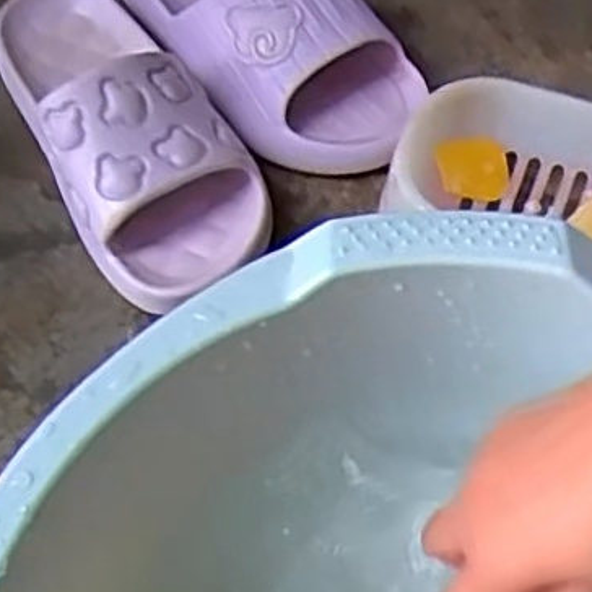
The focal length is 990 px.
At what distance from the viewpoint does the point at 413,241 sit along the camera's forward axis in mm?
384

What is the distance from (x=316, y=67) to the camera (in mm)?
592

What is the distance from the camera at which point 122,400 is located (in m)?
0.36

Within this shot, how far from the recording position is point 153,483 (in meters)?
0.43

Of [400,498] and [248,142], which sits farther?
[248,142]

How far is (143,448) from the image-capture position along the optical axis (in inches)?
16.69

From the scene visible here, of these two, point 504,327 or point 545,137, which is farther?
point 545,137

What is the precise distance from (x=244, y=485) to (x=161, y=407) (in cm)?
5.7

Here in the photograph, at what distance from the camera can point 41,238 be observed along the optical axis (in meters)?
0.59

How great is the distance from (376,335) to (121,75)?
0.23 meters

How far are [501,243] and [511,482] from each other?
0.301ft

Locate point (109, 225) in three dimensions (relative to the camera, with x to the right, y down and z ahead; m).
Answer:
(-0.099, -0.037, 0.543)

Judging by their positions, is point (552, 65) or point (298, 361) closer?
point (298, 361)

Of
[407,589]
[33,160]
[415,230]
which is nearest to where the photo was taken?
[415,230]

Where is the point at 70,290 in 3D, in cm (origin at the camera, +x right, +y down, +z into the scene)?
(-12.6, -0.3, 56.9)

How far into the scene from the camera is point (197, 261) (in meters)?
0.56

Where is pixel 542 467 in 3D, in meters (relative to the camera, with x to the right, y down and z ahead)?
(0.087, 0.061, 0.345)

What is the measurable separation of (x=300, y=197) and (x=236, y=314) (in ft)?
0.77

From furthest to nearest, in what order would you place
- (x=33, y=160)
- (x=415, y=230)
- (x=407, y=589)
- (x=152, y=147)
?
(x=33, y=160), (x=152, y=147), (x=407, y=589), (x=415, y=230)

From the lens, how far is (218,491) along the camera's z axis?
1.440ft

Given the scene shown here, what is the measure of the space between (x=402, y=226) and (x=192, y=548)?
17.2cm

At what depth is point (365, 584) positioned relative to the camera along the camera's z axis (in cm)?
43.4

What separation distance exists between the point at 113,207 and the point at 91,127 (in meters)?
0.04
